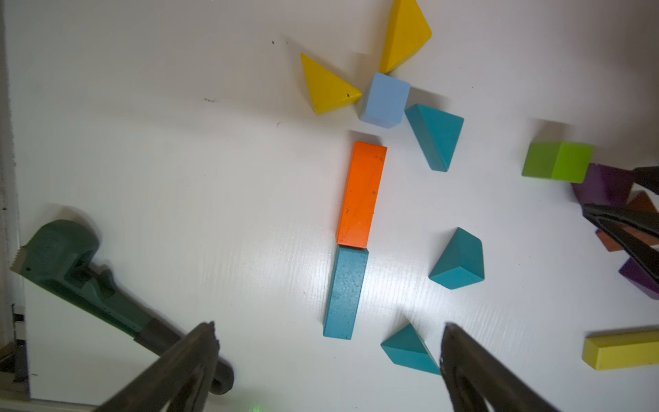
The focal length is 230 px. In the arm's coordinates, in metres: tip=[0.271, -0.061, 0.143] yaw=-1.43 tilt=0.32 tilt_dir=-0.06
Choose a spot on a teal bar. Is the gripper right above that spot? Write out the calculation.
Teal bar: pixel (345, 292)
Going straight down, the gripper lands at: (319, 237)
Gap right in the picture: about 0.024 m
Gap up in the picture: about -0.049 m
Picture right, in the arm's axes = (cos(yaw), sin(yaw)) = (cos(-1.43), sin(-1.43)) = (0.140, -0.990)
Picture up, in the arm's axes = (-sin(yaw), cos(yaw)) = (0.990, 0.140)
Move = gap right * picture right + gap up * picture up = 0.024 * (0.140, -0.990) + (-0.049) * (0.990, 0.140) = (-0.045, -0.031) m
Goal = tip + move = (0.271, -0.061) + (-0.045, -0.031) = (0.226, -0.092) m
Length of the move = sqrt((-0.045)^2 + (-0.031)^2) = 0.055 m
Lined up (within 0.02 m)? 0.055 >= 0.02, so no
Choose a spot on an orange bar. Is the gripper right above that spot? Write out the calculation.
Orange bar: pixel (362, 195)
Going straight down, the gripper lands at: (319, 237)
Gap right in the picture: about 0.039 m
Gap up in the picture: about 0.041 m
Picture right, in the arm's axes = (cos(yaw), sin(yaw)) = (cos(-1.43), sin(-1.43)) = (0.140, -0.990)
Picture up, in the arm's axes = (-sin(yaw), cos(yaw)) = (0.990, 0.140)
Move = gap right * picture right + gap up * picture up = 0.039 * (0.140, -0.990) + 0.041 * (0.990, 0.140) = (0.046, -0.033) m
Goal = tip + move = (0.271, -0.061) + (0.046, -0.033) = (0.317, -0.094) m
Length of the move = sqrt(0.046^2 + (-0.033)^2) = 0.057 m
Lined up (within 0.02 m)? 0.057 >= 0.02, so no
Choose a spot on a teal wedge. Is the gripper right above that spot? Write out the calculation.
Teal wedge: pixel (435, 135)
Going straight down, the gripper lands at: (319, 237)
Gap right in the picture: about 0.094 m
Gap up in the picture: about 0.088 m
Picture right, in the arm's axes = (cos(yaw), sin(yaw)) = (cos(-1.43), sin(-1.43)) = (0.140, -0.990)
Picture up, in the arm's axes = (-sin(yaw), cos(yaw)) = (0.990, 0.140)
Move = gap right * picture right + gap up * picture up = 0.094 * (0.140, -0.990) + 0.088 * (0.990, 0.140) = (0.100, -0.081) m
Goal = tip + move = (0.271, -0.061) + (0.100, -0.081) = (0.371, -0.142) m
Length of the move = sqrt(0.100^2 + (-0.081)^2) = 0.129 m
Lined up (within 0.02 m)? 0.129 >= 0.02, so no
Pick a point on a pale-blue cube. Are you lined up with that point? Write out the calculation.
Pale-blue cube: pixel (385, 99)
Going straight down, the gripper lands at: (319, 237)
Gap right in the picture: about 0.052 m
Gap up in the picture: about 0.113 m
Picture right, in the arm's axes = (cos(yaw), sin(yaw)) = (cos(-1.43), sin(-1.43)) = (0.140, -0.990)
Picture up, in the arm's axes = (-sin(yaw), cos(yaw)) = (0.990, 0.140)
Move = gap right * picture right + gap up * picture up = 0.052 * (0.140, -0.990) + 0.113 * (0.990, 0.140) = (0.119, -0.036) m
Goal = tip + move = (0.271, -0.061) + (0.119, -0.036) = (0.390, -0.097) m
Length of the move = sqrt(0.119^2 + (-0.036)^2) = 0.124 m
Lined up (within 0.02 m)? 0.124 >= 0.02, so no
